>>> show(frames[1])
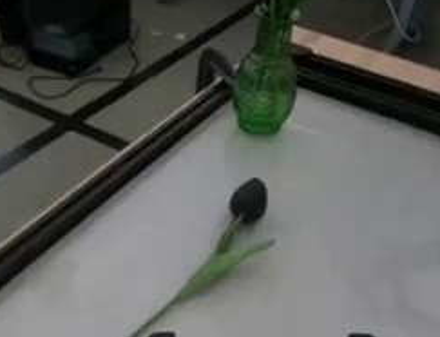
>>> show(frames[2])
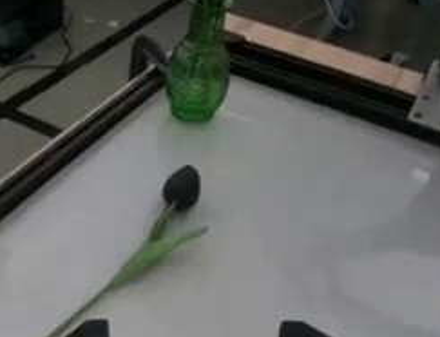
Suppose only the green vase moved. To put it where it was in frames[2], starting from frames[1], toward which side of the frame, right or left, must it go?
left

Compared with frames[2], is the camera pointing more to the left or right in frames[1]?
left

